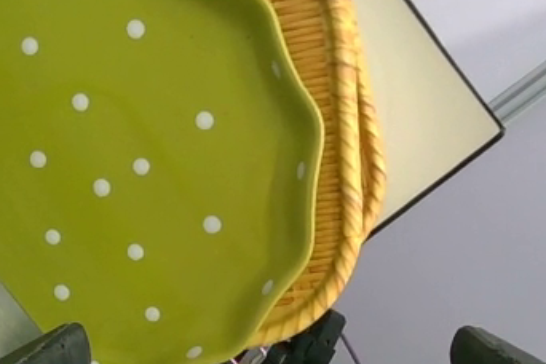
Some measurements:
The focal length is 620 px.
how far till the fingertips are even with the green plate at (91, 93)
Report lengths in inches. 5.6 in forward.
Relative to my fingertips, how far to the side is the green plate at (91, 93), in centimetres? 8.0 cm left, approximately.
